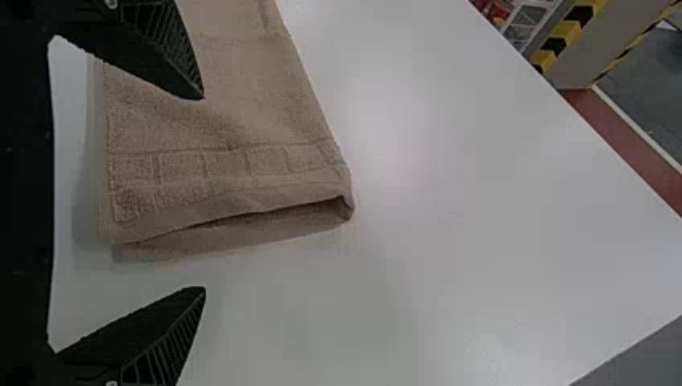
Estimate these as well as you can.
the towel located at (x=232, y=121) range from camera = 28 centimeters.
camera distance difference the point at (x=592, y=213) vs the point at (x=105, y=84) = 10 centimeters.
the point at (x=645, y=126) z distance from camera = 258 centimeters.
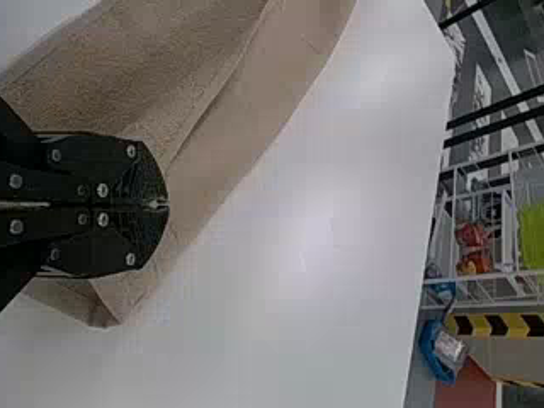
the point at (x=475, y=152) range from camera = 342 centimeters.
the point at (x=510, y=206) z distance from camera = 210 centimeters.
